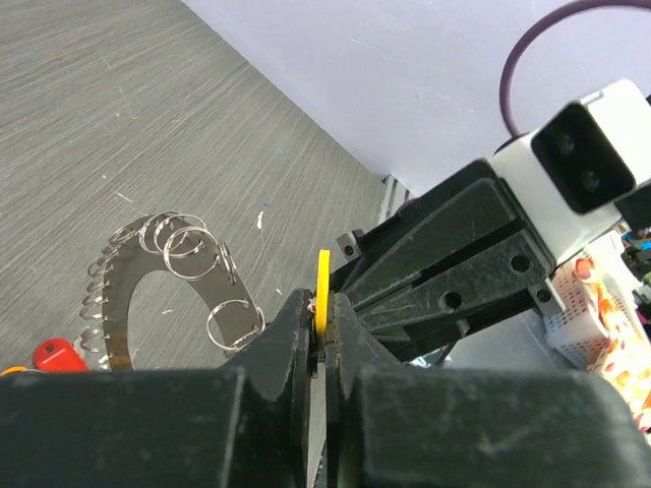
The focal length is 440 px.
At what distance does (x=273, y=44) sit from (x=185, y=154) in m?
0.307

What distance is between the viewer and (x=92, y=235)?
1.142ft

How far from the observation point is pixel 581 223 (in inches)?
7.38

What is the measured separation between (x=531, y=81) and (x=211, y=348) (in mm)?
578

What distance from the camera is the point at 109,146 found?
1.339ft

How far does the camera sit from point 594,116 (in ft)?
0.528

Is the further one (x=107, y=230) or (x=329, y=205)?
(x=329, y=205)

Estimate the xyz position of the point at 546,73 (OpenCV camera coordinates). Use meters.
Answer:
(0.315, -0.243, 0.625)

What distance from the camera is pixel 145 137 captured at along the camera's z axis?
1.462 feet

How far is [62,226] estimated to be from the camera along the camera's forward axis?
13.25 inches

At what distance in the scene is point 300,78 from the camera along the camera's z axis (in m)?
0.703

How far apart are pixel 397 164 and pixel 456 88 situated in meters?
0.154

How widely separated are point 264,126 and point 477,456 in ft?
1.995

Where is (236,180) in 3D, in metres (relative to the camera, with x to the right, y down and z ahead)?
(-0.102, -0.073, 0.502)

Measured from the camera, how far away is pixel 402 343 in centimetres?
21.7

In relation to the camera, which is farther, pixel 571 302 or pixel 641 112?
pixel 571 302

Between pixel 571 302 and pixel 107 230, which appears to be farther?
pixel 571 302

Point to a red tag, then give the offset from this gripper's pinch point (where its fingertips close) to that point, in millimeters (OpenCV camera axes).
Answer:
(54,354), offset (-170, 52, 128)
